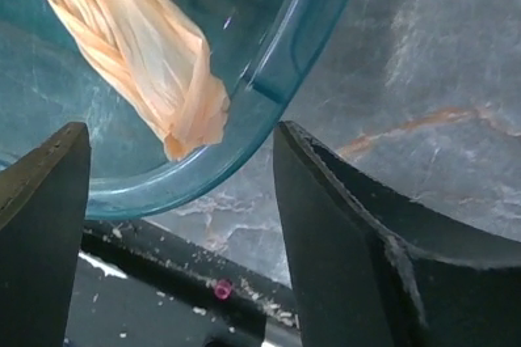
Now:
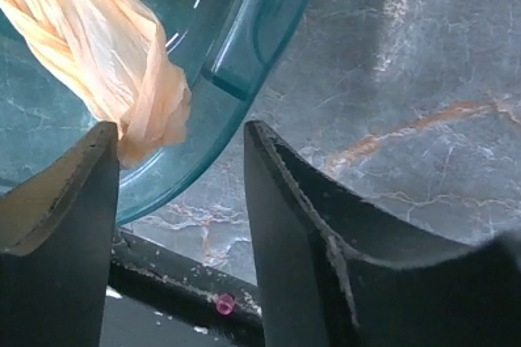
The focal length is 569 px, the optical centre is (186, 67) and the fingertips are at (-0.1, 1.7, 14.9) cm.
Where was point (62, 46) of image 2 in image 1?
[114, 52]
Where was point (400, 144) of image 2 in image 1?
[391, 144]
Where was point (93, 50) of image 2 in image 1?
[145, 58]
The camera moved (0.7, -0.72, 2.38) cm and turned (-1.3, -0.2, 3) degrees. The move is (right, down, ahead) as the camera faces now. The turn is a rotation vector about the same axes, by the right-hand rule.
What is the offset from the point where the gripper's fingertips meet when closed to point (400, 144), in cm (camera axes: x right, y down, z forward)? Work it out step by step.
Same point in image 1: (391, 144)
Lens distortion: small
Corrected for the turn = (391, 144) rotated by (1.3, 0.2, -3) degrees = (396, 120)
Parallax in y = 120 - 144 = -24 px
Pixels from centre = 120 - 67 = 53 px
Depth = (focal length * move down - pixels from centre * move ahead) / parallax = (569 * (-0.72) - 53 * 2.38) / (-24) = (-409.68 - 126.14) / (-24) = -535.82 / (-24) = 22.3 cm
Right of the camera = (x - centre x) * depth / focal length = (400 - 186) * 22.3 / 569 = 8.4 cm
Down from the camera = (y - centre y) * depth / focal length = (144 - 67) * 22.3 / 569 = 3.0 cm
Offset = (right, down, depth) - fingertips = (8.4, 3.0, 22.3) - (-0.1, 1.7, 14.9) = (8.5, 1.3, 7.4) cm
If I closed now, would that point be between the fingertips? no
